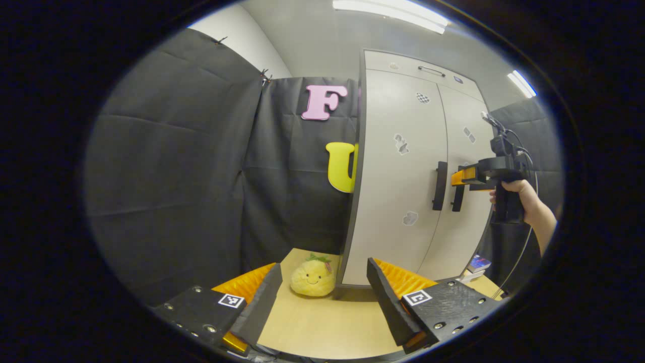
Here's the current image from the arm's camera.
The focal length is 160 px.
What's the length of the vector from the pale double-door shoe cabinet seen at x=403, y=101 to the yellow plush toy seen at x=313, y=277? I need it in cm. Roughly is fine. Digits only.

74

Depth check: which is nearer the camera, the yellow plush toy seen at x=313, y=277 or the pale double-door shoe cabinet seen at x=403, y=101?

pale double-door shoe cabinet

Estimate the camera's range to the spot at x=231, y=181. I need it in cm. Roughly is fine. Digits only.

85

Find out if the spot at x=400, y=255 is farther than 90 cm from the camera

No.

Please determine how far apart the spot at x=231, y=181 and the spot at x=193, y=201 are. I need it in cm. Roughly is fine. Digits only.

30

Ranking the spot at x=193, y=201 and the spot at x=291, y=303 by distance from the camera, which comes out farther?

spot at x=193, y=201

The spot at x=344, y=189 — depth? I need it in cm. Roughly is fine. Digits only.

95

